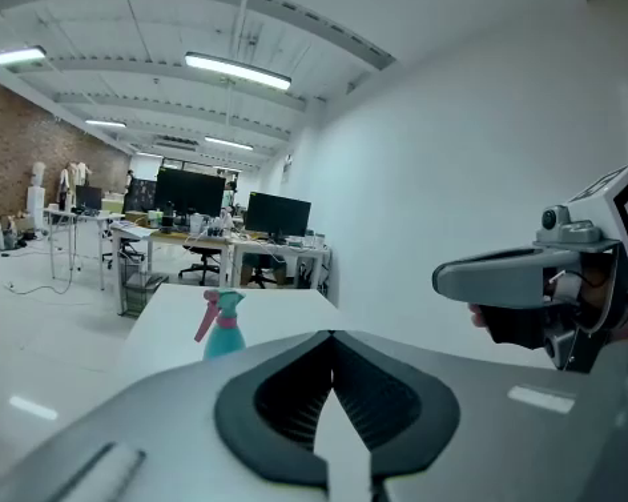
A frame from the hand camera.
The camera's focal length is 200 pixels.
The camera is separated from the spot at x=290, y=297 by 0.75m.
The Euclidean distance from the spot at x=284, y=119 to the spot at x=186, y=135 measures 2.66m.
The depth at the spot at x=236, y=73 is 1.55m.
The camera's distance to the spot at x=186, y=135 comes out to 4.09m.
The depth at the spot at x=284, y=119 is 3.48m.
